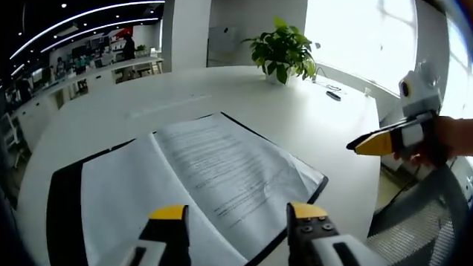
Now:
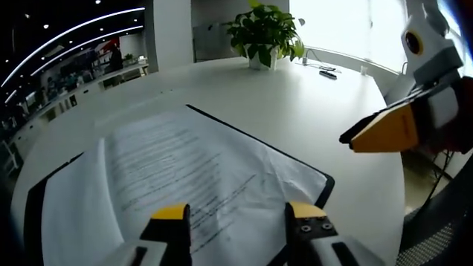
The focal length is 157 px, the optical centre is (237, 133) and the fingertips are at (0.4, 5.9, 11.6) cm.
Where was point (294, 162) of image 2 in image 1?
[303, 164]
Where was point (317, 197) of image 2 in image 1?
[313, 192]
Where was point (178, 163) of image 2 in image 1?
[231, 159]
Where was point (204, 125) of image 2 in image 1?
[243, 132]
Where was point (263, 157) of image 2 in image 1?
[285, 160]
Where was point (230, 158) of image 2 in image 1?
[263, 160]
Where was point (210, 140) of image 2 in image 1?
[249, 144]
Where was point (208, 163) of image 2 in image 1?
[248, 162]
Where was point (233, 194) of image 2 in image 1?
[260, 187]
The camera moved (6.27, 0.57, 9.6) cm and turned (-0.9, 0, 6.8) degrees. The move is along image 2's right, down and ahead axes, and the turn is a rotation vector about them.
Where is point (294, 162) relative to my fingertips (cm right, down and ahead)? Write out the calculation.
Same point in image 1: (303, 164)
Lens distortion: too large to triangulate
Depth: about 16.6 cm
Right of the camera: about 6.4 cm
Down from the camera: about 3.3 cm
Offset = (right, down, depth) - fingertips = (6.4, 3.3, 16.6) - (0.4, 5.9, 11.6) = (6.0, -2.6, 5.0) cm
Between the fingers? no
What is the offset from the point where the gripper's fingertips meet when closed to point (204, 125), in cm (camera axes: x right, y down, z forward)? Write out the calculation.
Same point in image 1: (243, 132)
Lens distortion: small
Without the rotation = (243, 132) rotated by (0.9, 0, -6.8) degrees = (243, 129)
Parallax in x = 243 - 204 = 39 px
Pixels from centre = 243 - 237 = 6 px
Depth = (focal length * move right - pixels from centre * move ahead) / parallax = (157 * 6.27 - 6 * 9.6) / 39 = (984.39 - 57.6) / 39 = 926.79 / 39 = 23.8 cm
Right of the camera = (x - centre x) * depth / focal length = (204 - 237) * 23.8 / 157 = -5.0 cm
Down from the camera = (y - centre y) * depth / focal length = (125 - 133) * 23.8 / 157 = -1.2 cm
Offset = (right, down, depth) - fingertips = (-5.0, -1.2, 23.8) - (0.4, 5.9, 11.6) = (-5.4, -7.1, 12.2) cm
Between the fingers? no
